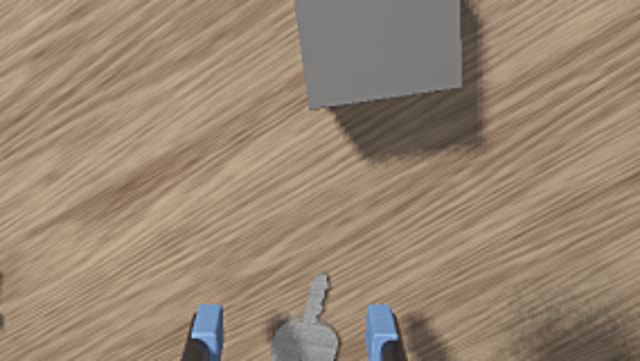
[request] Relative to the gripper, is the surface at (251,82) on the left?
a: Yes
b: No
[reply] a
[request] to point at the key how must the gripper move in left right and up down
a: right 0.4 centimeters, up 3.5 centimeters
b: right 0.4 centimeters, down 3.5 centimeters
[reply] b
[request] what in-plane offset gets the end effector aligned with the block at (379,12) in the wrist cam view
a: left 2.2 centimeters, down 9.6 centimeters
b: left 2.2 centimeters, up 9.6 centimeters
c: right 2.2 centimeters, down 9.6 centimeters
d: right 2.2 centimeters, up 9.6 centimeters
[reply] d
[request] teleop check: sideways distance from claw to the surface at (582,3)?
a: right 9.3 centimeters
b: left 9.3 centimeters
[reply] a
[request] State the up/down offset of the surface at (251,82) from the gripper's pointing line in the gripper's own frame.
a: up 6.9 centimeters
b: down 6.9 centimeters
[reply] a
